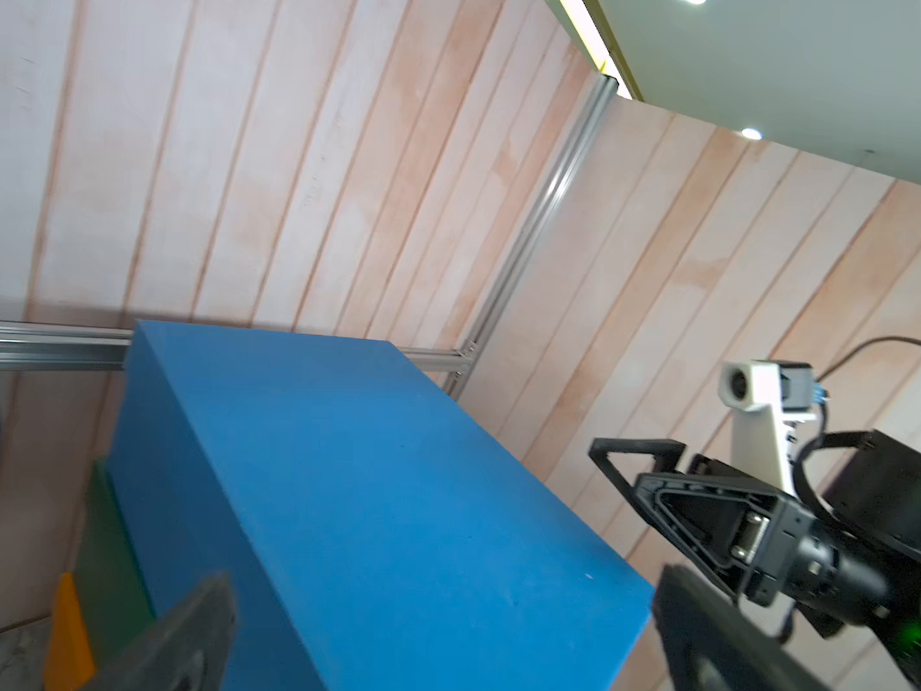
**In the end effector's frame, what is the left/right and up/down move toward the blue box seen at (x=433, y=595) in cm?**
0.6 cm to the left, 11.7 cm down.

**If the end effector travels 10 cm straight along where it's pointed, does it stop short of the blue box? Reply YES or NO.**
NO.

